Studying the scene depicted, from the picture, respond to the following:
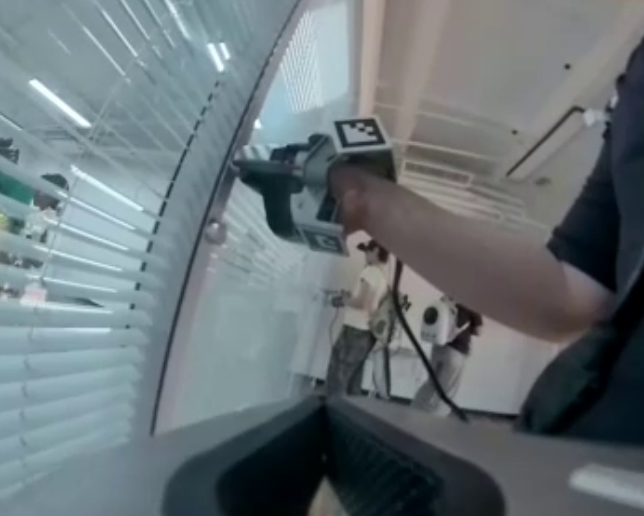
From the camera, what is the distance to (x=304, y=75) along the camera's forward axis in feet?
2.260

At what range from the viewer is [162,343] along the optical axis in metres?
0.321

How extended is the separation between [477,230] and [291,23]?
1.698 ft

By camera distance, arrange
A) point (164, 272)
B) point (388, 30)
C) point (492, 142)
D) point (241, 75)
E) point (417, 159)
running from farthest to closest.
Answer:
1. point (417, 159)
2. point (492, 142)
3. point (388, 30)
4. point (241, 75)
5. point (164, 272)

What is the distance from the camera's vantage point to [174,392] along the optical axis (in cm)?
32.6

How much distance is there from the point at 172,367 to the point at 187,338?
0.044m

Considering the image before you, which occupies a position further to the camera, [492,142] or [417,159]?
[417,159]

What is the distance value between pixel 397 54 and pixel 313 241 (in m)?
3.313

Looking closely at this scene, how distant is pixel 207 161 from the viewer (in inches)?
13.89

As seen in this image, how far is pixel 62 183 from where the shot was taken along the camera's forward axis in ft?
0.548

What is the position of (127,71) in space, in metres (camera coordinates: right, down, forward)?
(-0.176, -0.173, 0.197)

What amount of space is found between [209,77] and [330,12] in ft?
2.474

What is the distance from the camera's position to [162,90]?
9.71 inches

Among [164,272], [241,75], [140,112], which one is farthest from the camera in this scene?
[241,75]

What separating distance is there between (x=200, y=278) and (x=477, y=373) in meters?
4.337

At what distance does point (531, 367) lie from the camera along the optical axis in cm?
355.6

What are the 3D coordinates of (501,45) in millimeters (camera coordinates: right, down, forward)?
(1790, -2084, 2132)

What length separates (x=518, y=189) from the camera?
150.30 inches

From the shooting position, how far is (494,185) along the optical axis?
392.0 cm

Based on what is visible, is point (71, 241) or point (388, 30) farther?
point (388, 30)

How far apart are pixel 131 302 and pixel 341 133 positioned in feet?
1.000

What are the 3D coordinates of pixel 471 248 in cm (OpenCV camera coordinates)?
(16.1, -1.0, 28.4)

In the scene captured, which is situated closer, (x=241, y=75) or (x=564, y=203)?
(x=241, y=75)
